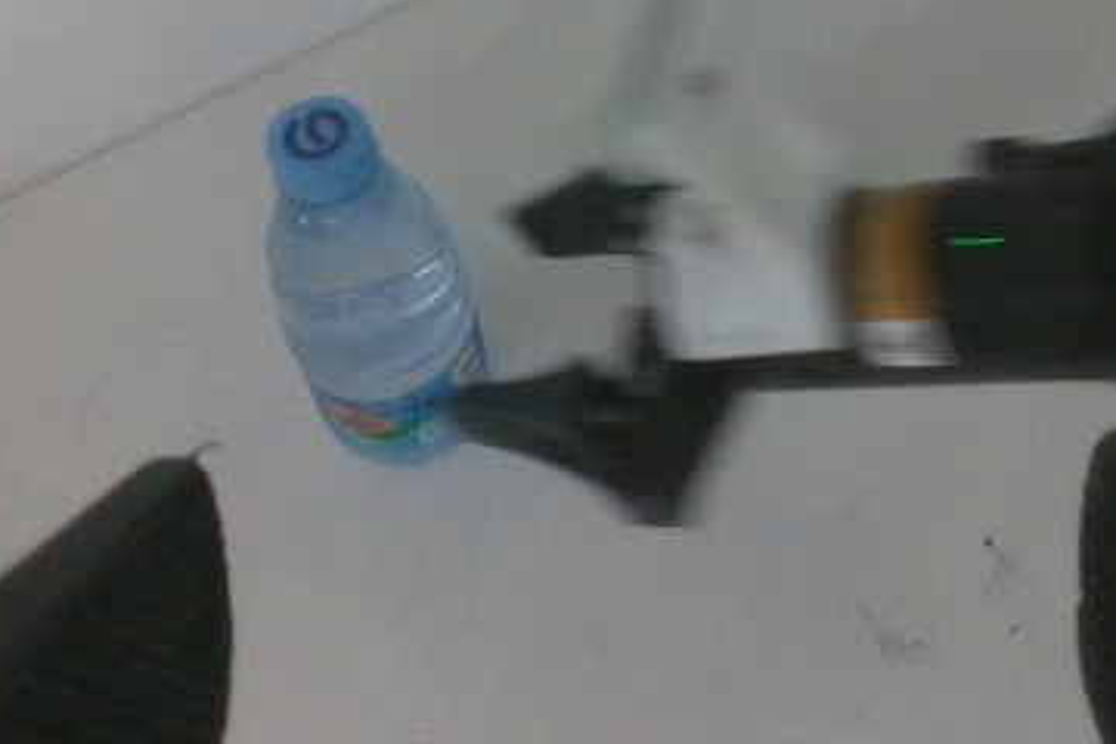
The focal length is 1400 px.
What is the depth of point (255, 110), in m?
0.646
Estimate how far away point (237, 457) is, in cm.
53.5
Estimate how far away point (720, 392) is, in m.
0.387
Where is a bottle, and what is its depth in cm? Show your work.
Location: (370, 299)
Opposite edges: (278, 311), (457, 251)
Size in the image = √((457 − 278)² + (311 − 251)²) = 189 px
Real size ≈ 6.0 cm
Distance from the camera = focal length × real size / size in the image = 1400 × 6.0 / 189 = 44.4 cm
